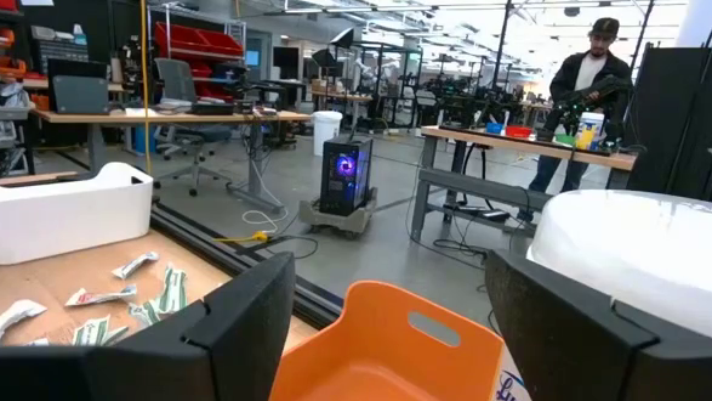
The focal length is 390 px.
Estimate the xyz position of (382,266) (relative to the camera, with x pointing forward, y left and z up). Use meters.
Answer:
(2.667, -0.180, -0.447)

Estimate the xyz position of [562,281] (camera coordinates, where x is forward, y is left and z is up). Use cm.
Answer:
(8.3, -4.4, -1.7)

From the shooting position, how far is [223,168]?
452.1 cm

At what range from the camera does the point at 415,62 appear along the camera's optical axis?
5.674m

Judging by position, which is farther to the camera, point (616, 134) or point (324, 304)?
point (616, 134)

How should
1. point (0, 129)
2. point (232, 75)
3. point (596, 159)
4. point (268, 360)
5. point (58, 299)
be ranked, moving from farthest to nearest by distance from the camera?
1. point (232, 75)
2. point (0, 129)
3. point (596, 159)
4. point (58, 299)
5. point (268, 360)

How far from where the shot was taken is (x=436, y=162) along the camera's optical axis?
3278 millimetres

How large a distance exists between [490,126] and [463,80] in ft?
8.531

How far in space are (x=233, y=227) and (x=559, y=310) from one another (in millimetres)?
3218

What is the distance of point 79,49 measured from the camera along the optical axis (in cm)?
404.4

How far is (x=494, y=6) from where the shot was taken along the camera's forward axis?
16.629ft

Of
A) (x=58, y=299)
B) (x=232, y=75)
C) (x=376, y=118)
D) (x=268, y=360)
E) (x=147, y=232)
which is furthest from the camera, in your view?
(x=376, y=118)

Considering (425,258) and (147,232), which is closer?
(147,232)

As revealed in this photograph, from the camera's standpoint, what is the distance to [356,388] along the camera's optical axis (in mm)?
333

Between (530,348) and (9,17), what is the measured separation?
3.217 meters

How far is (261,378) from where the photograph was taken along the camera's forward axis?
3.13 inches

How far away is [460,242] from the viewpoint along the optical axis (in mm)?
3175

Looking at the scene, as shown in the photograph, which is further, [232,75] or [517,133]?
[232,75]

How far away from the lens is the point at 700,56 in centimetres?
196.1

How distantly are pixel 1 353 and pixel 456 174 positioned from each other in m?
2.935

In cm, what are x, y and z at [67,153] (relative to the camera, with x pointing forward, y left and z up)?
(404.0, 303.0, 49.0)

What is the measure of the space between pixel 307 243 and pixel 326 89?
3387 mm

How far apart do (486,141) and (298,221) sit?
64.89 inches
